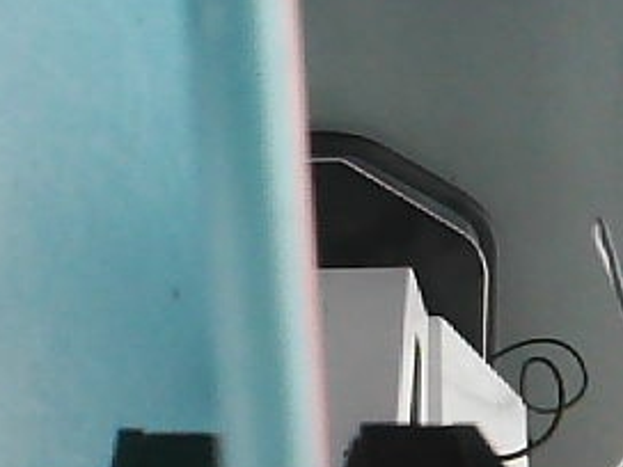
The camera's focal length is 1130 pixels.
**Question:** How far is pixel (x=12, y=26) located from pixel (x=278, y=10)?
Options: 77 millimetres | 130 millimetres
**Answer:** 130 millimetres

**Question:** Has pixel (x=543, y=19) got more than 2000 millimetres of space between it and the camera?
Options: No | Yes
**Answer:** No

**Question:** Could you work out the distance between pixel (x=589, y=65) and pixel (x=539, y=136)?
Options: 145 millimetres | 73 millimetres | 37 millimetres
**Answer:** 73 millimetres

